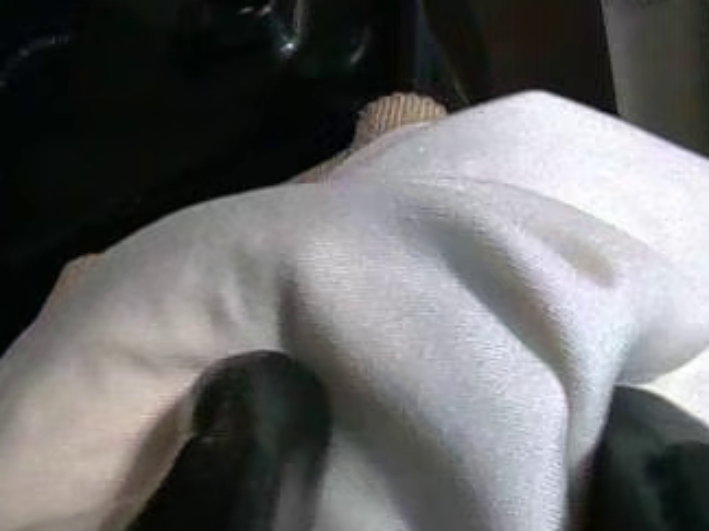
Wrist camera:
Let me know whether the surface at <600, 154> is farther from the camera than 5 cm. -> yes
Quick sanity check: the surface at <580, 324> more than 20 cm out from the camera? -> no
Which one is more in the foreground, the surface at <261, 68> or the surface at <552, 372>? -> surface at <552, 372>
depth of the surface at <473, 479>
(Unit: cm) Leave out the unit. -> 8.4
How far from the camera would you say the surface at <556, 320> is, in cm? Leave out the unit. -> 8.8
